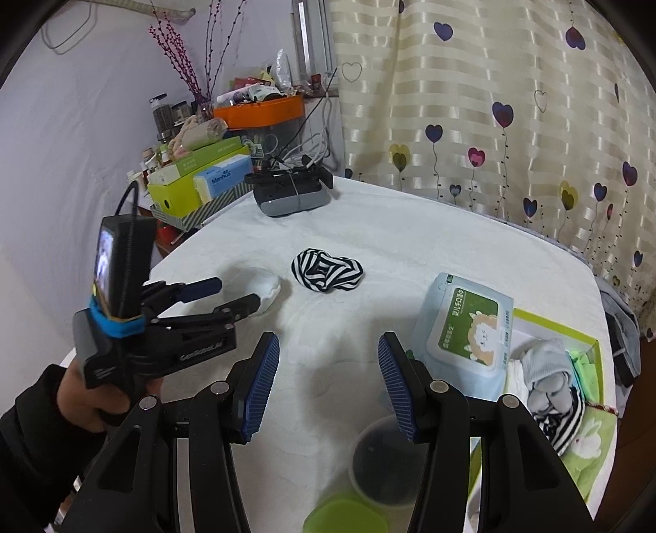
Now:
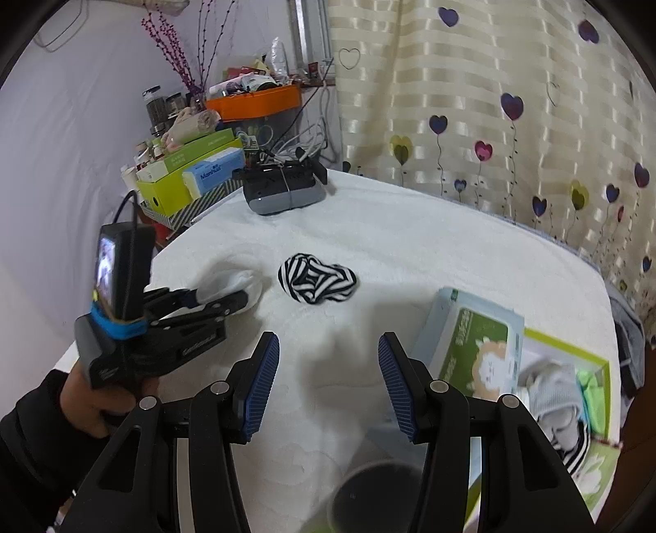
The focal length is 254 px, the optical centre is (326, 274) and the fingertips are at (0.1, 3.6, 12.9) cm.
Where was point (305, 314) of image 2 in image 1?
[317, 301]
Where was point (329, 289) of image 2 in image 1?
[338, 278]
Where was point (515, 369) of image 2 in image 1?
[507, 338]
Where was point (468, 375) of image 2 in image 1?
[464, 339]
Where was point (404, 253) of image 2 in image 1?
[405, 249]
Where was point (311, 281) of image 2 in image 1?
[322, 272]
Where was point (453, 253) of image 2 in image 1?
[449, 249]
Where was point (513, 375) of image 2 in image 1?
[504, 342]
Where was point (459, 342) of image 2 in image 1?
[455, 313]
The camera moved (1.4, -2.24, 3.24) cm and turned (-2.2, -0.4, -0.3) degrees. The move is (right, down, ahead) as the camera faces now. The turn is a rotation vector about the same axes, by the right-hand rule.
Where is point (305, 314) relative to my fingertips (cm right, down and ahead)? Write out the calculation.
In image 1: (317, 301)
Lens distortion: small
With the camera's turn undone = (317, 301) rotated by (2.2, 0.4, 0.3) degrees = (319, 291)
Disparity in y = 291 − 314 = -23 px
Pixels from centre = 291 − 274 = 17 px
Depth = (focal length × move down − pixels from centre × move ahead) / disparity = (254 × (-2.24) − 17 × 3.24) / (-23) = (-568.96 − 55.08) / (-23) = -624.04 / (-23) = 27.1 cm
Right of the camera = (x − centre x) × depth / focal length = (305 − 326) × 27.1 / 254 = -2.2 cm
Down from the camera = (y − centre y) × depth / focal length = (314 − 274) × 27.1 / 254 = 4.3 cm
Offset = (right, down, depth) − fingertips = (-2.2, 4.3, 27.1) − (0.1, 3.6, 12.9) = (-2.3, 0.7, 14.2) cm
Would closing now pinch that exact spot? no
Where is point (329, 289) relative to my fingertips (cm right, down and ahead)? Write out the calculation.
In image 1: (338, 278)
Lens distortion: small
With the camera's turn undone = (338, 278) rotated by (2.2, 0.4, 0.3) degrees = (340, 268)
Disparity in y = 268 − 289 = -21 px
Pixels from centre = 268 − 274 = -6 px
Depth = (focal length × move down − pixels from centre × move ahead) / disparity = (254 × (-2.24) − (-6) × 3.24) / (-21) = (-568.96 − (-19.44)) / (-21) = -549.52 / (-21) = 26.2 cm
Right of the camera = (x − centre x) × depth / focal length = (329 − 326) × 26.2 / 254 = 0.3 cm
Down from the camera = (y − centre y) × depth / focal length = (289 − 274) × 26.2 / 254 = 1.5 cm
Offset = (right, down, depth) − fingertips = (0.3, 1.5, 26.2) − (0.1, 3.6, 12.9) = (0.2, -2.1, 13.3) cm
Would closing now pinch that exact spot? no
